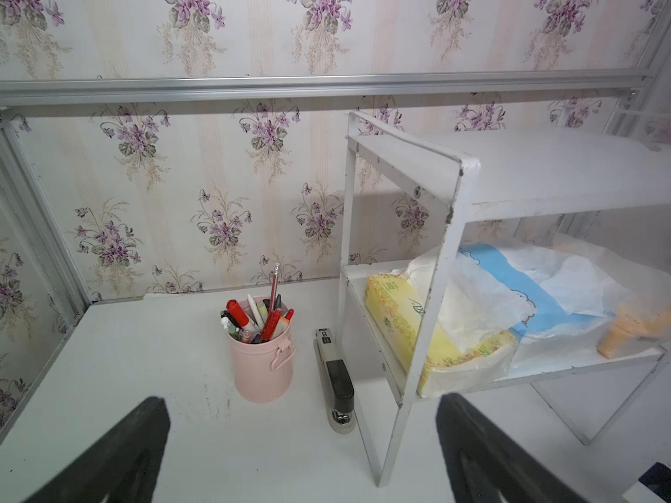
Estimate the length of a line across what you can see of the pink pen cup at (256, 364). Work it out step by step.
Actual span ≈ 8.4 cm
Edges: (233, 369), (292, 358)
Span in the image = √((292 - 233)² + (369 - 358)²) = 60 px
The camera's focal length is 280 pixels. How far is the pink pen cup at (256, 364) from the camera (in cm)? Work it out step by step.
Depth = focal length × actual span / span in the image = 280 × 8.4 / 60 = 39.2 cm
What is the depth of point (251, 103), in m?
0.499
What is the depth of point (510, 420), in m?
0.395
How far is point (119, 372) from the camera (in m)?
0.462
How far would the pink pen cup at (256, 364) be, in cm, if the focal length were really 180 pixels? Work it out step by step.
Depth = focal length × actual span / span in the image = 180 × 8.4 / 60 = 25.2 cm
